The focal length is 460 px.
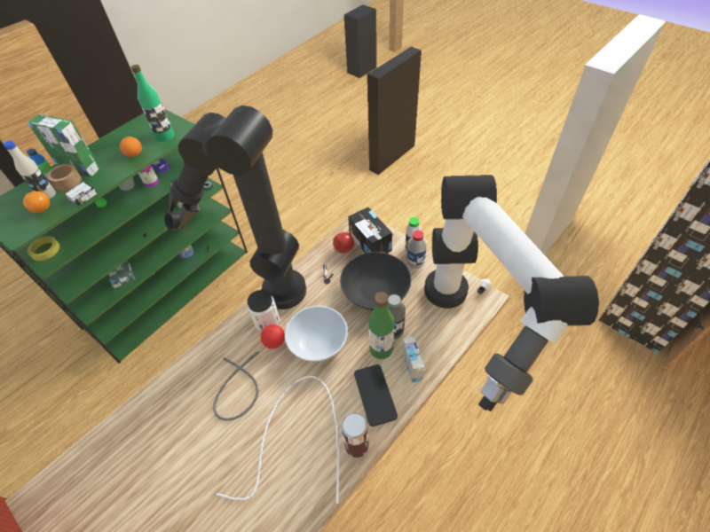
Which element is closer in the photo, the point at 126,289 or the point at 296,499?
the point at 296,499

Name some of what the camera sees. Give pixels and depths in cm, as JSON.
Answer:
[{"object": "bottle", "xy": [381, 328], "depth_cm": 104.7}, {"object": "phone", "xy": [375, 395], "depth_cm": 109.1}]

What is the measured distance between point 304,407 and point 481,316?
0.52m

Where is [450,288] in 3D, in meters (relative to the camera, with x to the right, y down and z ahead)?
(0.253, 0.060, 1.212)

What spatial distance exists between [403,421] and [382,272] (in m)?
0.43

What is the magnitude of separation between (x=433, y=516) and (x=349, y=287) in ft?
3.35

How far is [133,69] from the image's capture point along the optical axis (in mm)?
1670

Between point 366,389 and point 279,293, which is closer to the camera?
point 366,389

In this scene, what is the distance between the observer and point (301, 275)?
51.01 inches

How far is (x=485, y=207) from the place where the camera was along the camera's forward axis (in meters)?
0.90

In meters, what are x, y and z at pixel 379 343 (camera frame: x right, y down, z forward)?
(0.058, 0.186, 1.097)

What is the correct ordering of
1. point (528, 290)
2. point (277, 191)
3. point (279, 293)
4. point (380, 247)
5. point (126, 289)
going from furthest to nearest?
point (277, 191) > point (126, 289) > point (380, 247) > point (279, 293) > point (528, 290)

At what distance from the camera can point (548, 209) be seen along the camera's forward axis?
2087mm

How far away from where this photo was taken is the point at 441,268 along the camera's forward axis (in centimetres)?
116.4

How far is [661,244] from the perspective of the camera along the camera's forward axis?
1.74 m

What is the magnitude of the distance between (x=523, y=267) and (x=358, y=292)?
53.9 centimetres

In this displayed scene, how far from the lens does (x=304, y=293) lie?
1.28m

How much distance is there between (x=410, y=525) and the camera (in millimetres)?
1692
